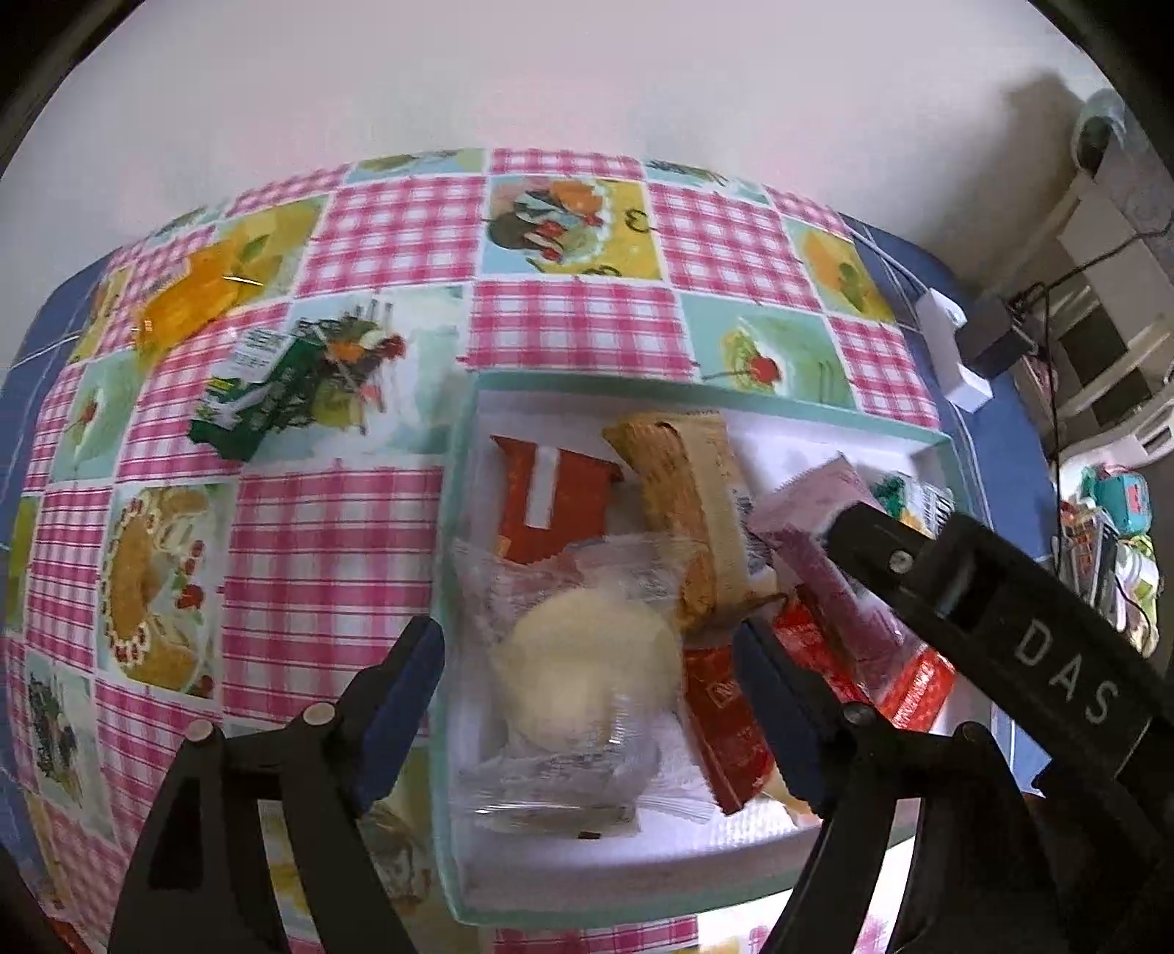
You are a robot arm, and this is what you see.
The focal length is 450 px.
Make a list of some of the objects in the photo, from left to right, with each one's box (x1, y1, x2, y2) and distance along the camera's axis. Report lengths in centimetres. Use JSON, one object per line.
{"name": "green white packet", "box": [189, 328, 324, 461], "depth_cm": 17.5}
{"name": "clear plastic wrapped bun", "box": [453, 534, 696, 831], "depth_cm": 12.1}
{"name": "red snack packet", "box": [492, 435, 623, 564], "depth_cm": 17.5}
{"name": "brown snack bag", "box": [603, 412, 777, 637], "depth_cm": 16.5}
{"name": "red snack packet", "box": [684, 646, 774, 815], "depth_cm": 13.4}
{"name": "pink snack packet", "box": [747, 456, 923, 702], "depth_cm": 15.7}
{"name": "red snack packet", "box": [877, 647, 956, 732], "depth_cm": 17.8}
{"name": "white power strip", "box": [915, 289, 992, 412], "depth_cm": 28.5}

